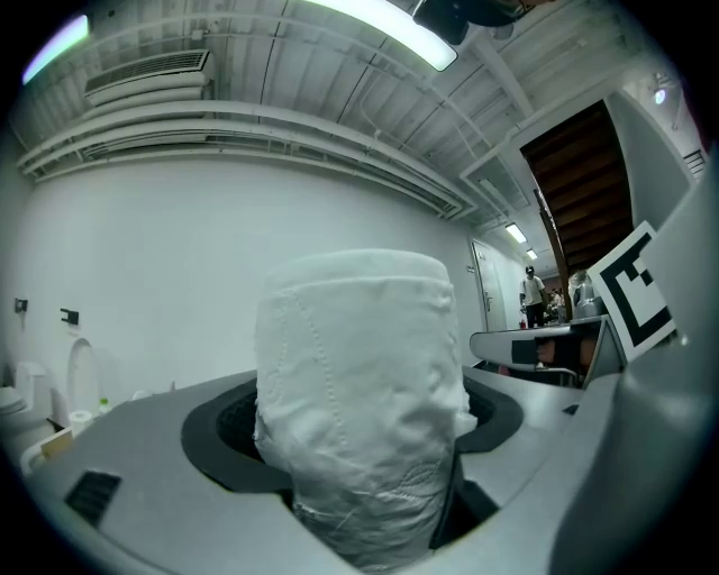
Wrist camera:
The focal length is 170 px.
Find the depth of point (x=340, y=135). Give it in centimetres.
It's 117.3 centimetres away.

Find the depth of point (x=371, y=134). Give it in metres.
Close to 1.473 metres.

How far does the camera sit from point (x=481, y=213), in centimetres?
The depth is 266.5 centimetres.

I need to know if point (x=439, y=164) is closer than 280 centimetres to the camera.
yes

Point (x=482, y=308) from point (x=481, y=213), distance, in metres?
The distance is about 1.769 metres.

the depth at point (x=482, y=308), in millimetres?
It's roughly 2540 millimetres from the lens.

